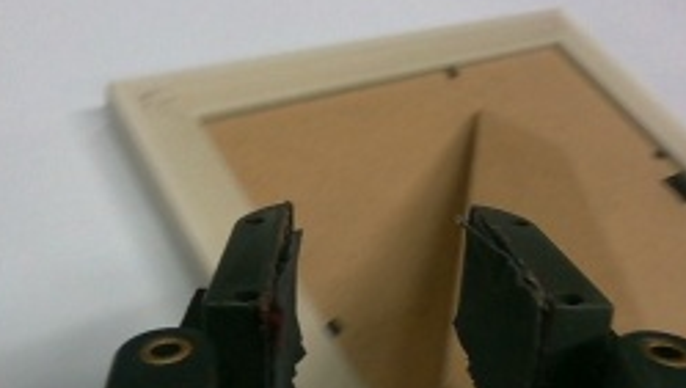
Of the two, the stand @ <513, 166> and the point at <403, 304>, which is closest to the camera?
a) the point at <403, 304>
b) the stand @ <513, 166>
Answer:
a) the point at <403, 304>
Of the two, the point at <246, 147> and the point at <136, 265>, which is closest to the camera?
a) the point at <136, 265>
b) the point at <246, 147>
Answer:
a) the point at <136, 265>
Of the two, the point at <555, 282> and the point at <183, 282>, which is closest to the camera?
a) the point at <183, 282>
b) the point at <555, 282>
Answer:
b) the point at <555, 282>
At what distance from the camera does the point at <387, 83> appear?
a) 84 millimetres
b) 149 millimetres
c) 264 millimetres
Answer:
c) 264 millimetres
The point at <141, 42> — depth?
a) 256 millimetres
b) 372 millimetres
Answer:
a) 256 millimetres
